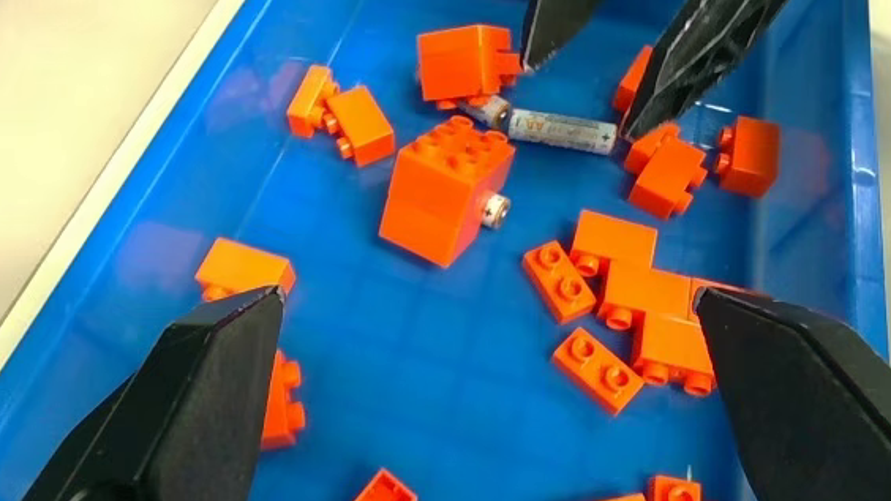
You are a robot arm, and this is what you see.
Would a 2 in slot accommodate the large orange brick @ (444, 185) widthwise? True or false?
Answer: true
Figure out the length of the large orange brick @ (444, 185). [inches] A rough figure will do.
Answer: 2 in
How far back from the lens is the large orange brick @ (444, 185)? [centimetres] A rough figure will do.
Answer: 20 cm
